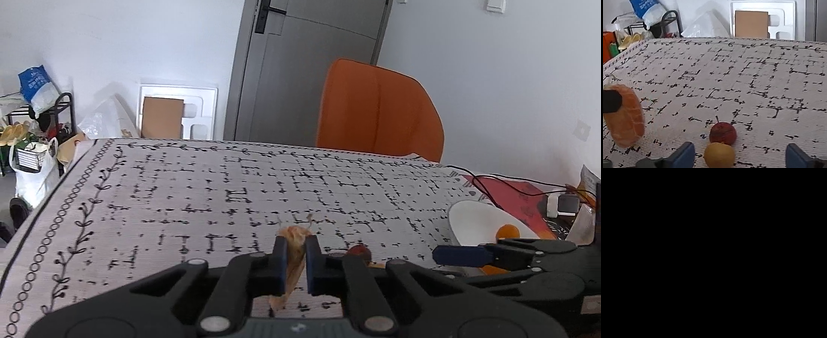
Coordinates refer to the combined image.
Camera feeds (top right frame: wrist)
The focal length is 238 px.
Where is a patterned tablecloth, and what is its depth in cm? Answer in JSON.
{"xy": [796, 84], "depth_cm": 29.5}
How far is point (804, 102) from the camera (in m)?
0.260
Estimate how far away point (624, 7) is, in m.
1.955
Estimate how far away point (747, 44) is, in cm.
41.8
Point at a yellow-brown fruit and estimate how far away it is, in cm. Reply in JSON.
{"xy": [720, 156], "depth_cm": 18.5}
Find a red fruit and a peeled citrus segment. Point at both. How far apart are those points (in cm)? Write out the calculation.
Red fruit: pixel (722, 133), depth: about 21.1 cm
Peeled citrus segment: pixel (625, 116), depth: about 18.6 cm
Gap in the image plane: about 8.5 cm
Depth gap = 21.1 - 18.6 = 2.5 cm
Total distance = sqrt(gap in the image plane^2 + depth gap^2) = sqrt(8.5^2 + 2.5^2) = 8.9 cm
